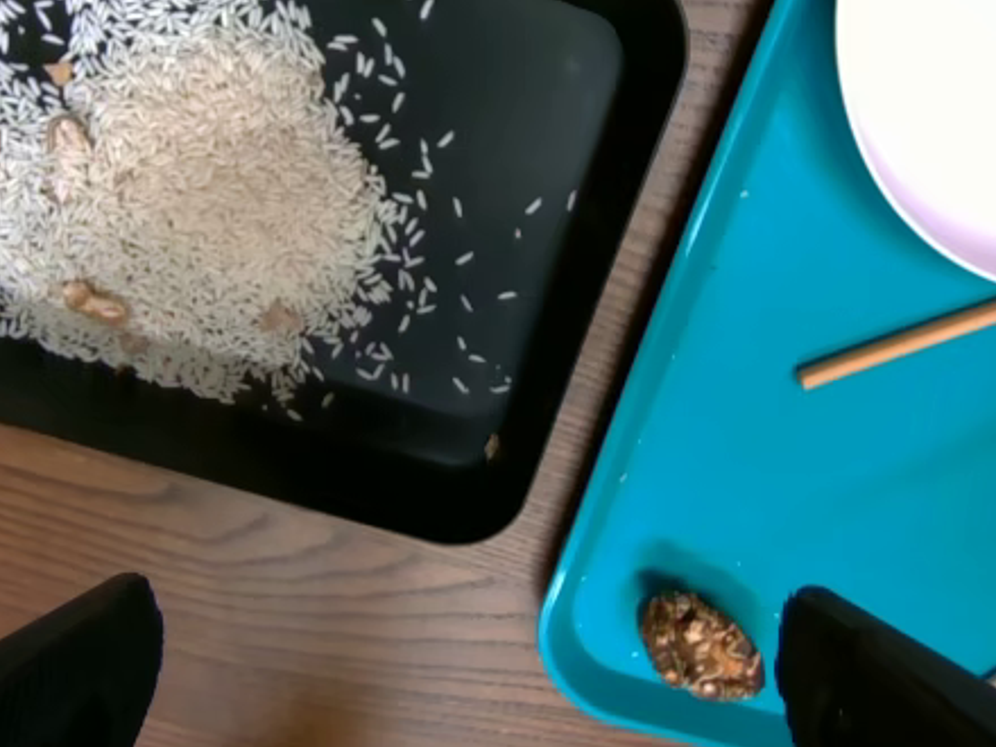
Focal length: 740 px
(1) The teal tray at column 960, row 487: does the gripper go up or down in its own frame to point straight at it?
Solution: down
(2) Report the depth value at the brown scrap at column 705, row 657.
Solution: 10.9 inches
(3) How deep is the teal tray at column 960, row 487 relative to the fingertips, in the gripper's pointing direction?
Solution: 6.3 inches
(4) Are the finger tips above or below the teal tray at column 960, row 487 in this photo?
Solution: below
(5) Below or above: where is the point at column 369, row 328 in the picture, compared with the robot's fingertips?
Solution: above
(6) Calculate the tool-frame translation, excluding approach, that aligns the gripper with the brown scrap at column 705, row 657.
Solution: right by 3.5 inches, then down by 6.0 inches
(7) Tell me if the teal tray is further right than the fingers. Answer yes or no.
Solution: yes
